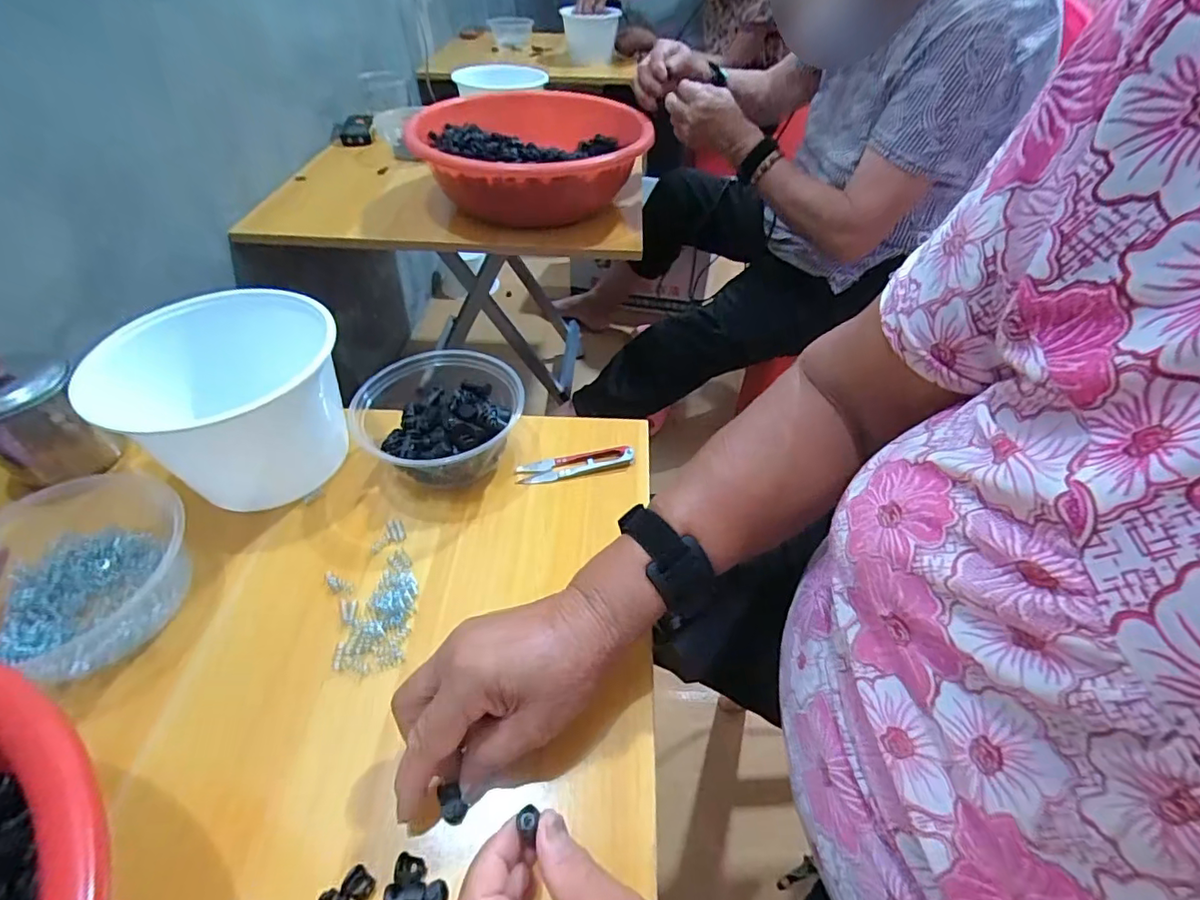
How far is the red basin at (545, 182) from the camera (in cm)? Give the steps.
Edge pixels: (404, 143), (653, 143)
True size ≈ 38.1 cm
Size in pixels = 653 − 404 = 249 px
Focal length ≈ 540 px
Distance = focal length × true size / size in pixels = 540 × 38.1 / 249 = 82.6 cm
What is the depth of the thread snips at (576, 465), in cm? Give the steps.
Edge pixels: (517, 477), (634, 454)
True size ≈ 10.3 cm
Size in pixels = √((634 − 517)² + (477 − 454)²) = 119 px
Distance = focal length × true size / size in pixels = 540 × 10.3 / 119 = 46.7 cm
